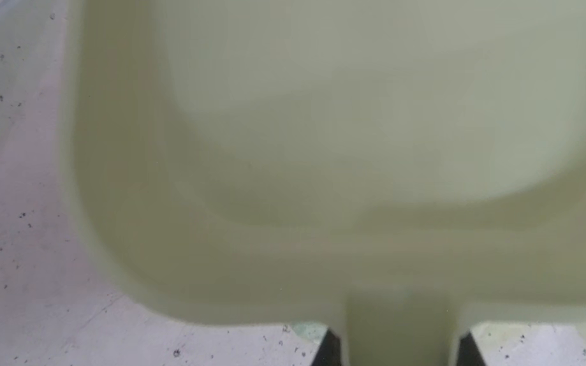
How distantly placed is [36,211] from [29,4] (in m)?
0.091

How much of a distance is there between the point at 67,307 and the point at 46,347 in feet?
0.054

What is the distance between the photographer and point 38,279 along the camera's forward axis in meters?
0.226

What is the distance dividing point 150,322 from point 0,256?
0.071 metres

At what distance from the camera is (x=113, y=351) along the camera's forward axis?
21.8cm

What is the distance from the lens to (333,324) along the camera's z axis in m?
0.079

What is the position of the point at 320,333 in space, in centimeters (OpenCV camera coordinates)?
(1.4, 5.7, 19.7)

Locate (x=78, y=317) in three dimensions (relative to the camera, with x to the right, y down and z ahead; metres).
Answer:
(-0.085, 0.049, 0.221)

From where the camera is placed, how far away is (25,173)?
0.749 feet

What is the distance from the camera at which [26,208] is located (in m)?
0.228

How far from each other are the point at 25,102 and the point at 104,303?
0.093 m

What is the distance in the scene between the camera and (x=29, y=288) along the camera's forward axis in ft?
0.743

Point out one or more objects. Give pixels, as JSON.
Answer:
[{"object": "dustpan", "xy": [398, 30]}]

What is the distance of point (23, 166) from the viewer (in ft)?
0.750

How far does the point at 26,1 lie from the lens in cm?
23.1
